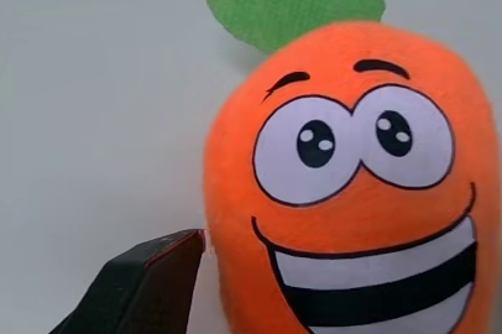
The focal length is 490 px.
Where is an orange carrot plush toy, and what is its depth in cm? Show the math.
Location: (353, 178)
Endpoints: (205, 200), (499, 204)
Apparent span = sqrt((499 - 205)^2 + (204 - 200)^2) = 294 px
Actual span: about 6.0 cm
Distance = focal length * actual span / apparent span = 490 * 6.0 / 294 = 10.0 cm
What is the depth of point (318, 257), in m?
0.09
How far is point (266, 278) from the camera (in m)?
0.09
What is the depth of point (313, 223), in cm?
9.0
